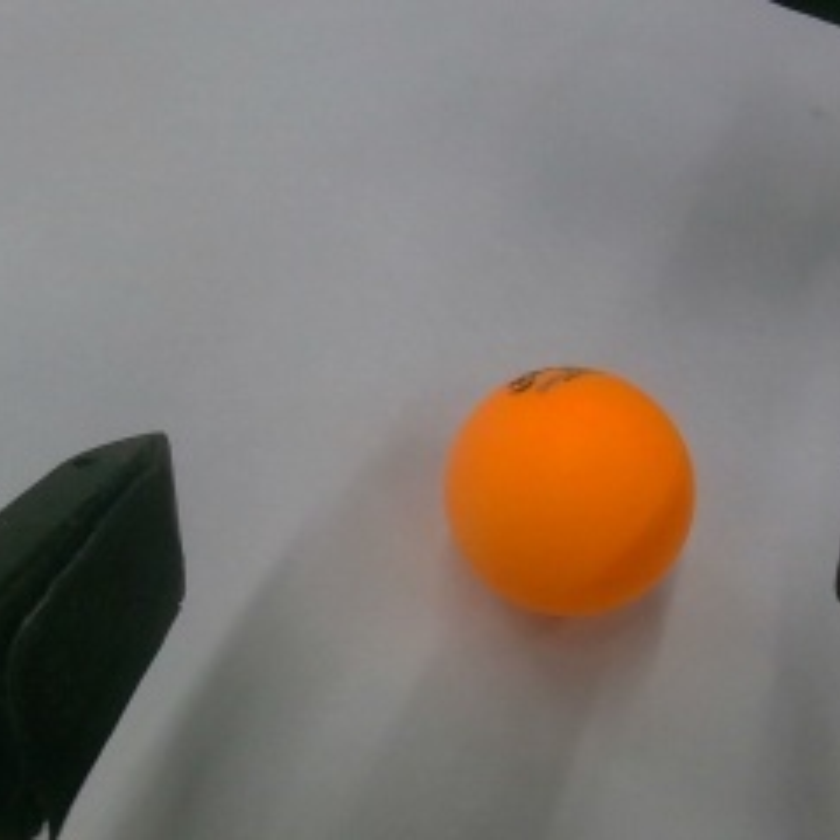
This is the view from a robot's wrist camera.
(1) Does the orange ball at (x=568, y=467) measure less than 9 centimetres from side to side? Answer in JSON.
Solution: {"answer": true}
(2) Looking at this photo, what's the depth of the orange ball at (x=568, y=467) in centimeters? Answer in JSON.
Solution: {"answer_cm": 10.9}
